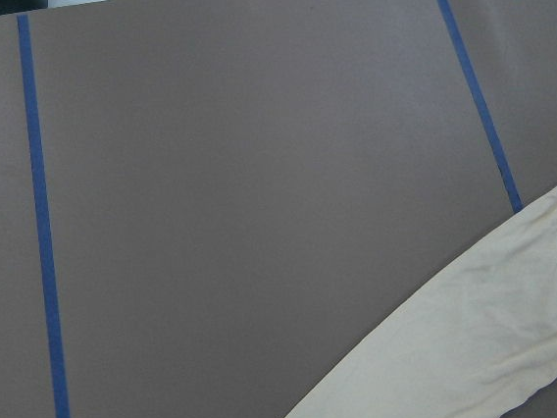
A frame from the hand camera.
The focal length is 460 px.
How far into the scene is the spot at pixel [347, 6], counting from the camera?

44.1cm.

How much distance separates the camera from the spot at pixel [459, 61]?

43.4cm.

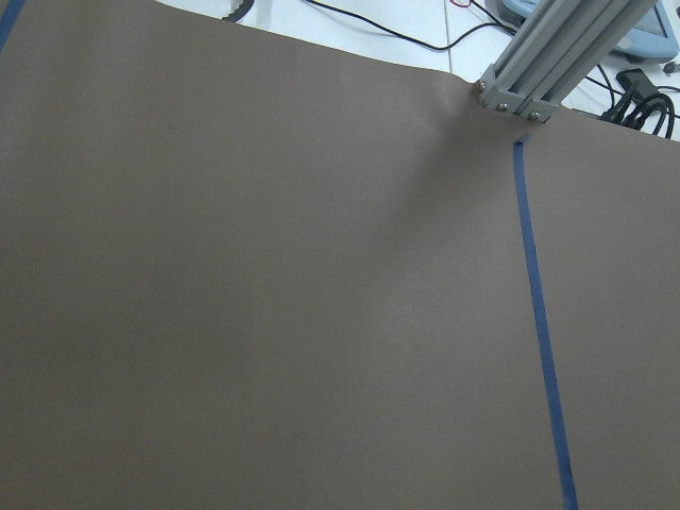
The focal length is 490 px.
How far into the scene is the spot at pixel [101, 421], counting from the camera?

24.9cm.

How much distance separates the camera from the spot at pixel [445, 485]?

28.3cm.

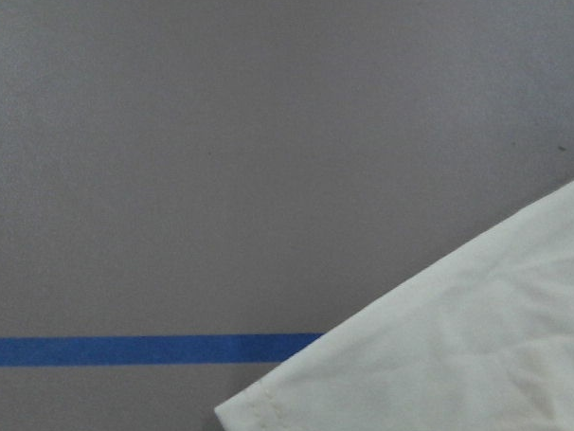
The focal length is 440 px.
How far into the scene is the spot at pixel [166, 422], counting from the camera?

15.2cm.

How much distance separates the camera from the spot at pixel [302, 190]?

18.0cm.

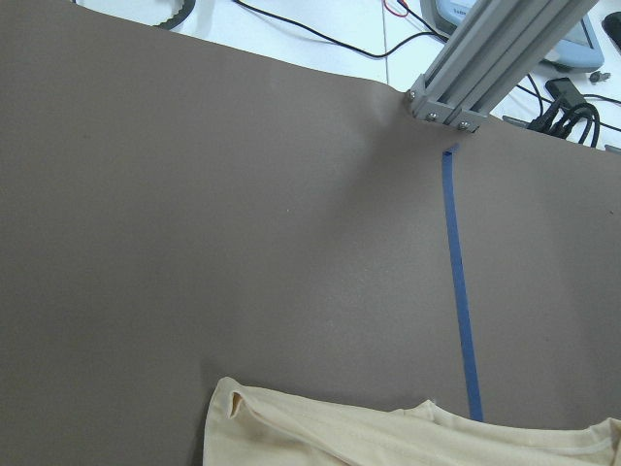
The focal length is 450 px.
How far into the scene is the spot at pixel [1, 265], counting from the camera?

24.6cm.

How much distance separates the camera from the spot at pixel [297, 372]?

27.1cm.

